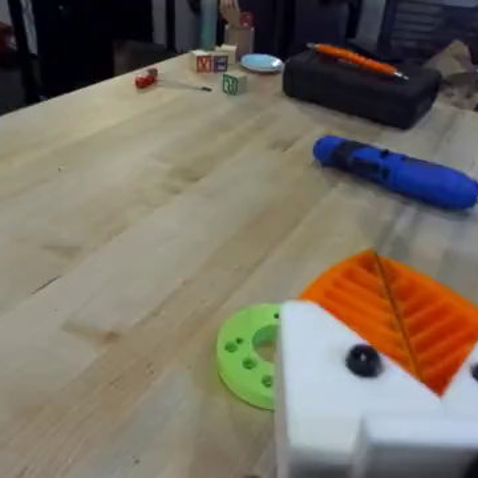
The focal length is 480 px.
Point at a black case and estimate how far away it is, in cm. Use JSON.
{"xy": [359, 81], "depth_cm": 75.2}
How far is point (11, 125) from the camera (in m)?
0.648
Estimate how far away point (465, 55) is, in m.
1.456
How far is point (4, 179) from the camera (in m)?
0.536
